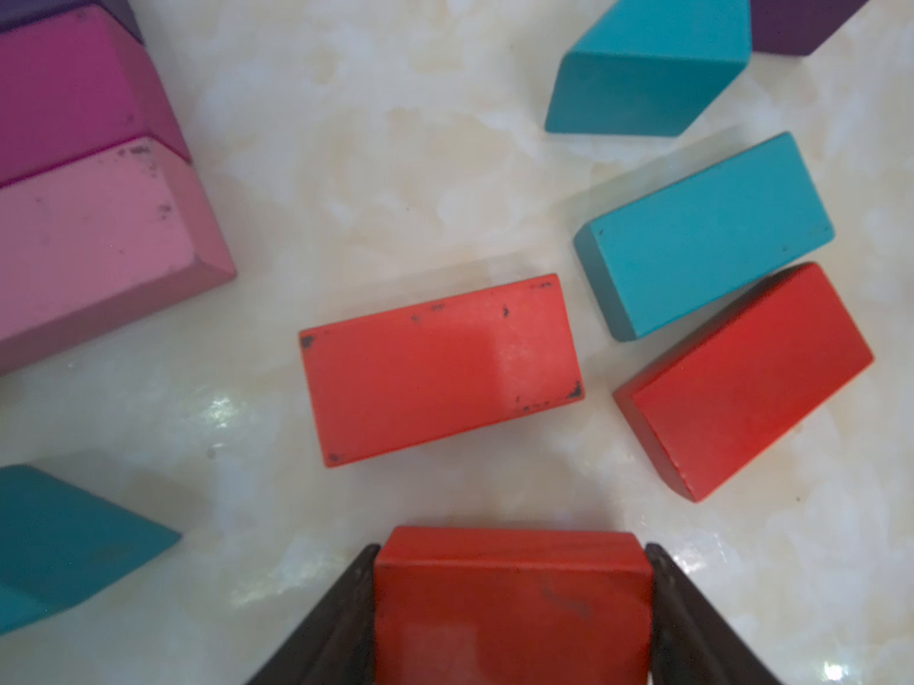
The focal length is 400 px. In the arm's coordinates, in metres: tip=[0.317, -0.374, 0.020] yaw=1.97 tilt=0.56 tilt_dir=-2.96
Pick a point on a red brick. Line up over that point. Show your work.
Red brick: at (514, 624)
Where the gripper would land: (515, 568)
Offset right in the picture ≈ -0.002 m
Offset up in the picture ≈ -0.003 m
Picture right, in the arm's axes = (cos(yaw), sin(yaw)) = (cos(1.97), sin(1.97)) = (-0.389, 0.921)
Picture up, in the arm's axes = (-sin(yaw), cos(yaw)) = (-0.921, -0.389)
Move = offset right × picture right + offset up × picture up = -0.002 × (-0.389, 0.921) + (-0.003) × (-0.921, -0.389) = (0.004, -0.001) m
Target = tip + move = (0.317, -0.374) + (0.004, -0.001) = (0.321, -0.375) m
Distance to move = √(0.004² + (-0.001)²) = 0.004 m
Lined up already (within 0.02 m)? 0.004 < 0.02, so yes
